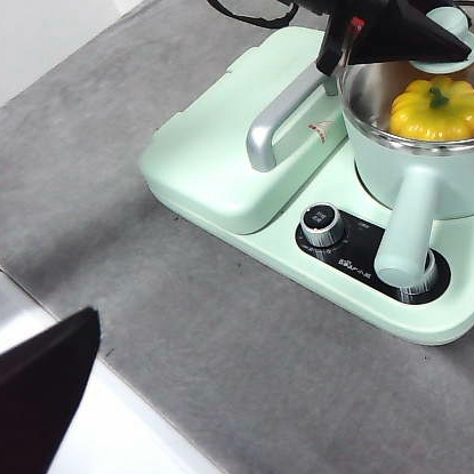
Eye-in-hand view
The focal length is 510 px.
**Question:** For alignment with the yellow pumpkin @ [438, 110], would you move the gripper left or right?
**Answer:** right

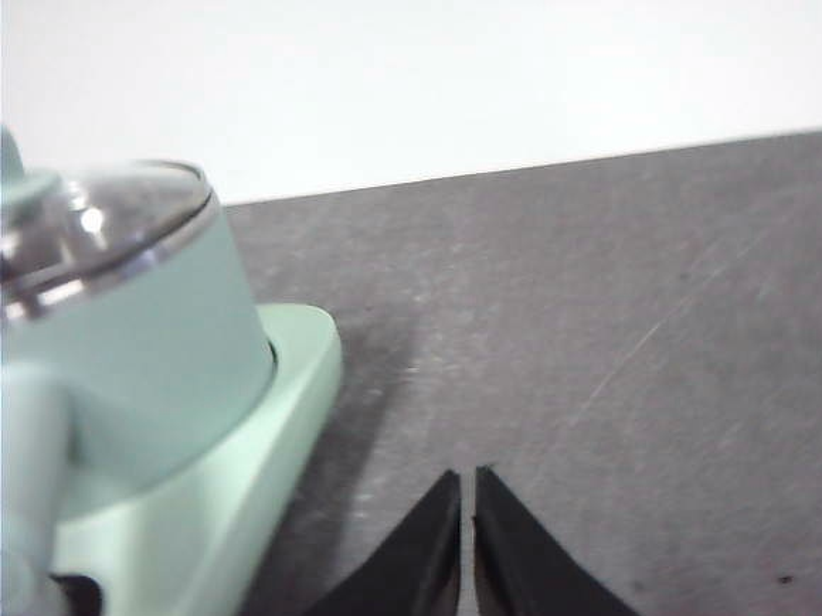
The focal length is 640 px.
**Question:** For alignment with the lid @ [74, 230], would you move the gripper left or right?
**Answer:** left

